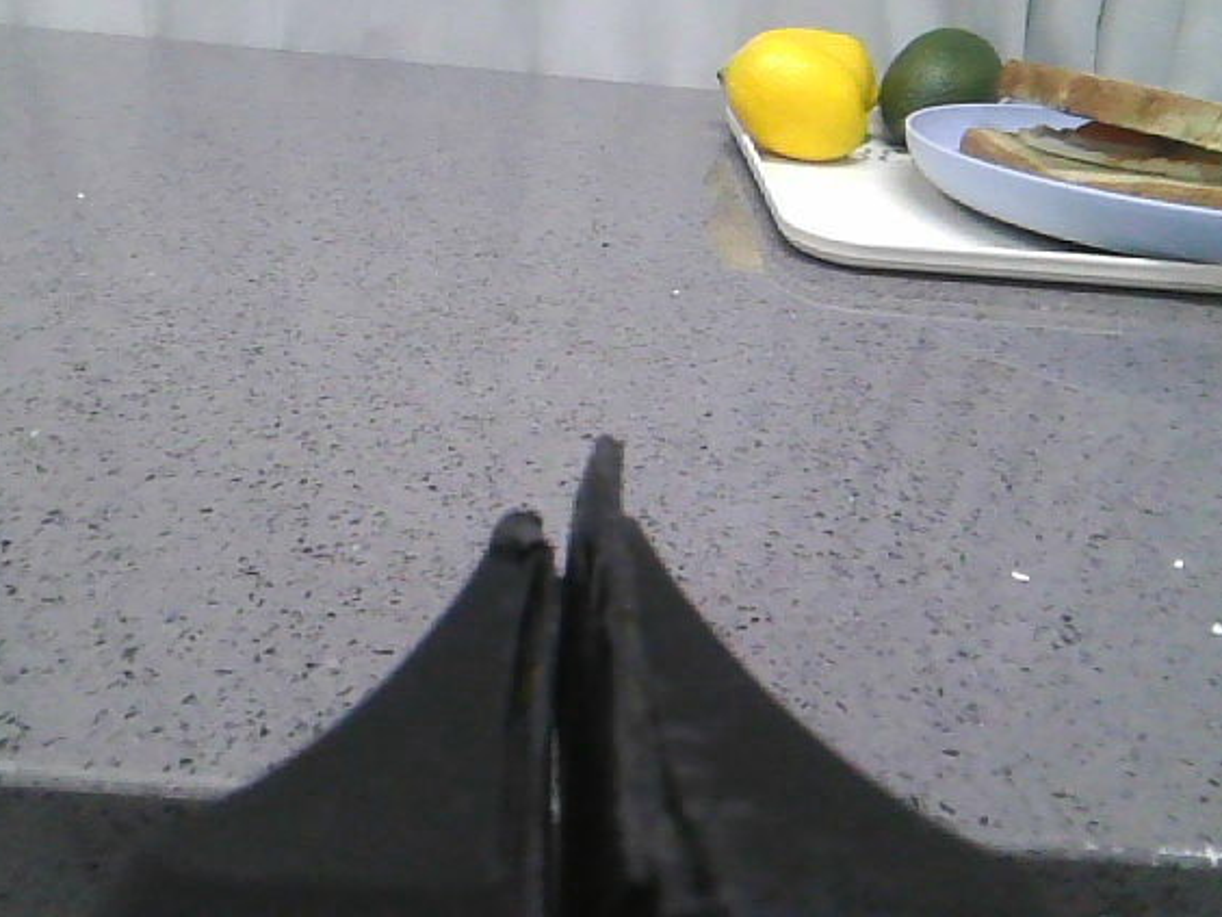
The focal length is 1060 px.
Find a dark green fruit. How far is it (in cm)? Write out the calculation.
Pixel: (941, 76)
Edge pixels: (879, 105), (995, 51)
Apparent size = √((995 − 879)² + (105 − 51)²) = 128 px
Physical size ≈ 7.1 cm
Depth = focal length × physical size ÷ apparent size = 1060 × 7.1 ÷ 128 = 58.8 cm
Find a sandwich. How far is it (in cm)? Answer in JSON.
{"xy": [1132, 124], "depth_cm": 48.4}
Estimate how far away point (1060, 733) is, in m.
0.21
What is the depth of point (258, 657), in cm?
21.4
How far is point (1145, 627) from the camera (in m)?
0.24
